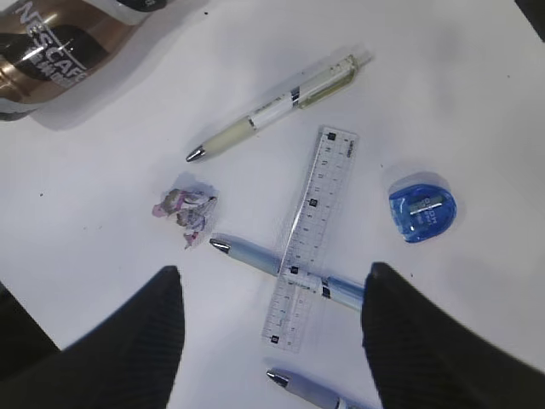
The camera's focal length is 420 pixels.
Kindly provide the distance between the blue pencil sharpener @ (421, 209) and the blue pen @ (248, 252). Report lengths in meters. 0.125
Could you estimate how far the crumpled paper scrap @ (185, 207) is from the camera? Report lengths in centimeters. 28.8
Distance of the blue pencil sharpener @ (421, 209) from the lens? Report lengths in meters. 0.285
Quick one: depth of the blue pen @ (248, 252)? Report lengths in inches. 11.9
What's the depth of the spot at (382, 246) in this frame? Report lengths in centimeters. 30.6
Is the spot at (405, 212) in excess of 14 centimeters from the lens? yes
